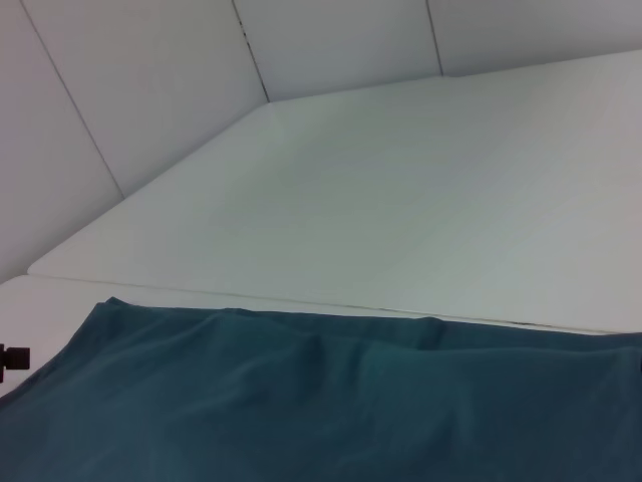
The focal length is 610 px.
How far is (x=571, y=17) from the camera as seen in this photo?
840mm

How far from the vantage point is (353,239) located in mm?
608

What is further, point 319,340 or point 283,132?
point 283,132

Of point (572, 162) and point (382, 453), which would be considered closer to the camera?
point (382, 453)

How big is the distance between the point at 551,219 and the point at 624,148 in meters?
0.137

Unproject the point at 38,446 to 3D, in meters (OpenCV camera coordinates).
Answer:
(-0.219, 0.155, 0.467)

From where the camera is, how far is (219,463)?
1.277 feet

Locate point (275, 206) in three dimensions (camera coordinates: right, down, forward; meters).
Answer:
(-0.063, -0.045, 0.751)

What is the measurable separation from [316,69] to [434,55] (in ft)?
0.779

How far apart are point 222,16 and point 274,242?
0.648m

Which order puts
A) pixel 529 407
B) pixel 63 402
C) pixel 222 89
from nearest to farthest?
1. pixel 529 407
2. pixel 63 402
3. pixel 222 89

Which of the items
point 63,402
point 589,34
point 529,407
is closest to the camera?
point 529,407

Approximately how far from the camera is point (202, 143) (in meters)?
1.115

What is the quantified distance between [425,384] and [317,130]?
25.68 inches

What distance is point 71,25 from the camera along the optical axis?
901 millimetres

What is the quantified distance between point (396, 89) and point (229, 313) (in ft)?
2.021

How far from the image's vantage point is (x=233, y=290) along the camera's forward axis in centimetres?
59.3

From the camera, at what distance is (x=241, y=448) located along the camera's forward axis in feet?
1.295

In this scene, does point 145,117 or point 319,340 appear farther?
point 145,117

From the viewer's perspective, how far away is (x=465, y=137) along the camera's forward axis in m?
0.748

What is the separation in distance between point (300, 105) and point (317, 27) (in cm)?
15.0

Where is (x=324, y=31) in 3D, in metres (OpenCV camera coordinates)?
(-0.004, -0.368, 1.062)

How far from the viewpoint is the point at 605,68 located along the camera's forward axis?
2.614ft
